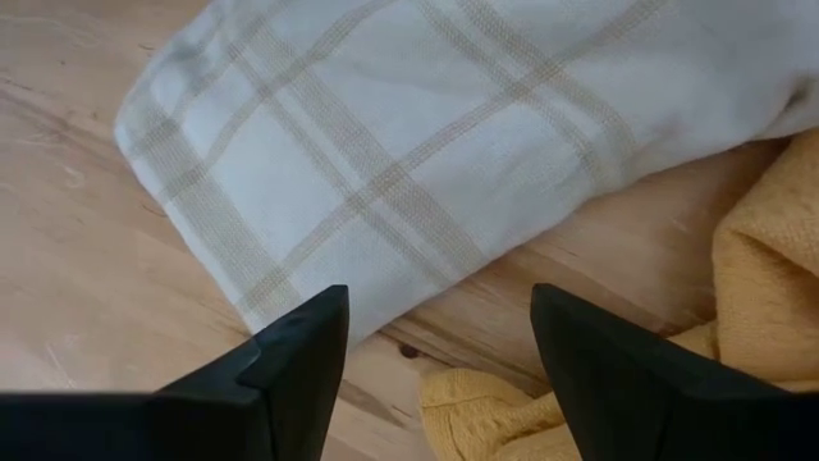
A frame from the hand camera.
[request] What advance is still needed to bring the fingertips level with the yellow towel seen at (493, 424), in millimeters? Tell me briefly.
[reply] Roughly 22 mm ahead of the tips.
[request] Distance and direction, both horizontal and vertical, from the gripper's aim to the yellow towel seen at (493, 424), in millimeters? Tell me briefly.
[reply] You'd go 21 mm to the right and 65 mm down.
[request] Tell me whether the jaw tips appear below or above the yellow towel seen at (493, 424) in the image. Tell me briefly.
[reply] In the image, the jaw tips are above the yellow towel seen at (493, 424).
